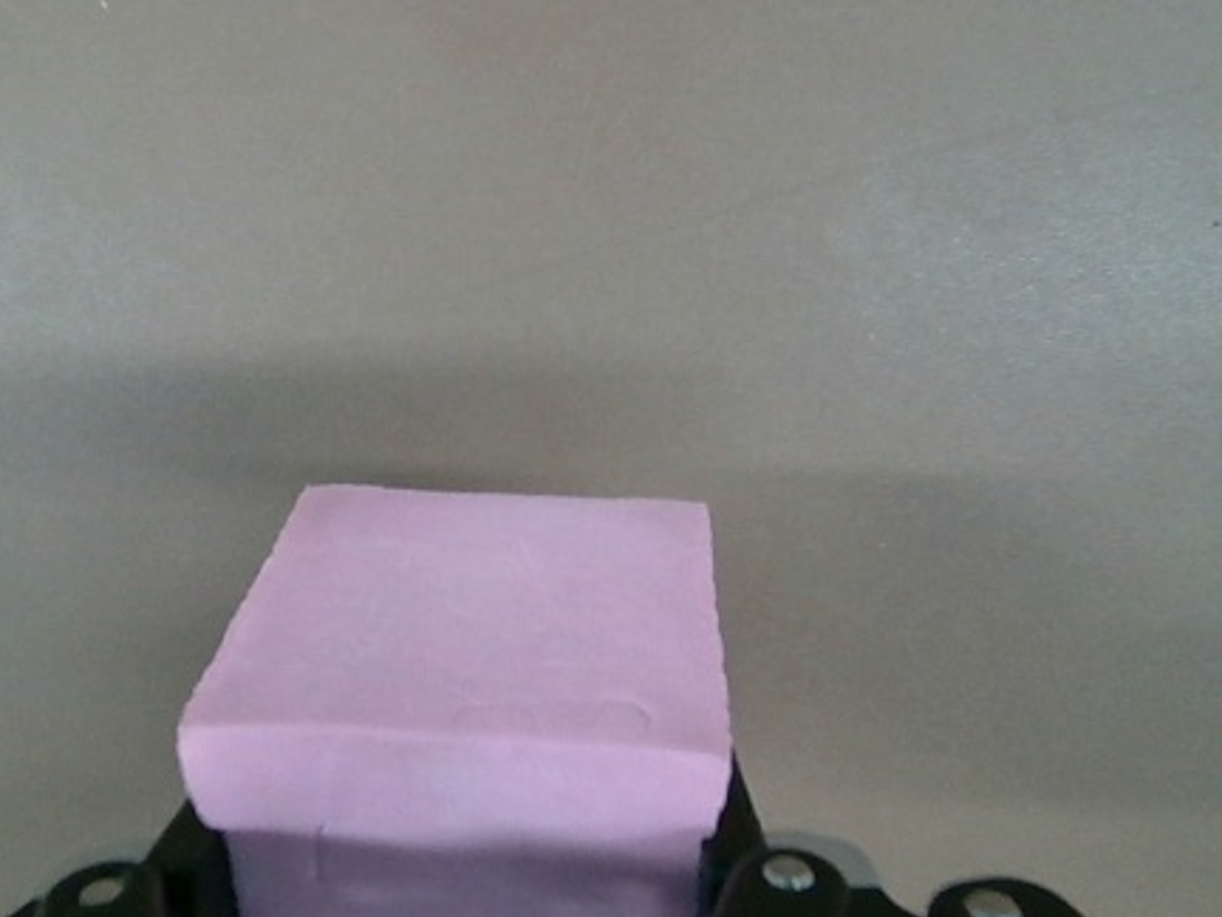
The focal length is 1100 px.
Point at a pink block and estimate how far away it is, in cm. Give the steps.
Position in the image: (454, 723)
Endpoints: (182, 764), (728, 764)
Apparent size = 728 − 182 = 546 px
True size ≈ 5.9 cm
Depth = focal length × true size / apparent size = 1100 × 5.9 / 546 = 11.9 cm
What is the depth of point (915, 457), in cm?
27.1
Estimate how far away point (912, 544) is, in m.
0.272
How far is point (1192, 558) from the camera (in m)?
0.264
